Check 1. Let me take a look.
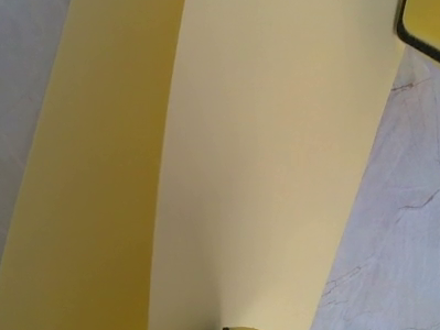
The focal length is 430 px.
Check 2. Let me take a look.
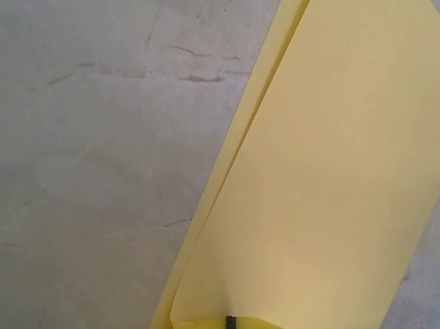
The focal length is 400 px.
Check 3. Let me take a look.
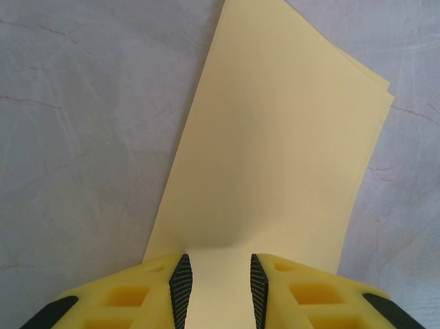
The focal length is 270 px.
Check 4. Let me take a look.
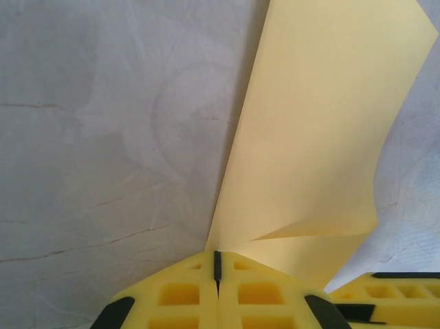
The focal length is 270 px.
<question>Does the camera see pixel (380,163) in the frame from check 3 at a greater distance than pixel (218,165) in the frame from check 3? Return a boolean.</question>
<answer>true</answer>
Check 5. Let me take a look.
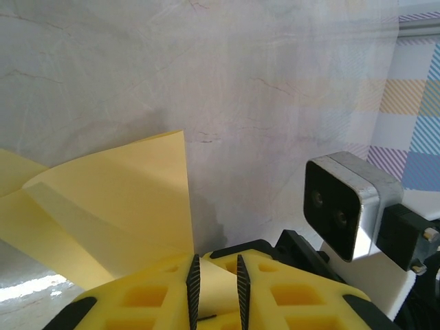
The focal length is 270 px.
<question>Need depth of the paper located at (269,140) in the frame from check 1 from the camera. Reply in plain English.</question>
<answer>Its depth is about 0.102 m.</answer>
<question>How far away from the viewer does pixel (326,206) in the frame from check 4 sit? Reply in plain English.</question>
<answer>Maybe 0.125 m.</answer>
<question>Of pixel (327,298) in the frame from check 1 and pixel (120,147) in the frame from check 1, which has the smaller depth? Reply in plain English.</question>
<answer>Pixel (120,147) in the frame from check 1 sits closer.</answer>
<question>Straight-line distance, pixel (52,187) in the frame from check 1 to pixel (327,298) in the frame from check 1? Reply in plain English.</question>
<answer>approx 0.102 m</answer>
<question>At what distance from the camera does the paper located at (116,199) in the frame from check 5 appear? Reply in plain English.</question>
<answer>Roughly 0.110 m.</answer>
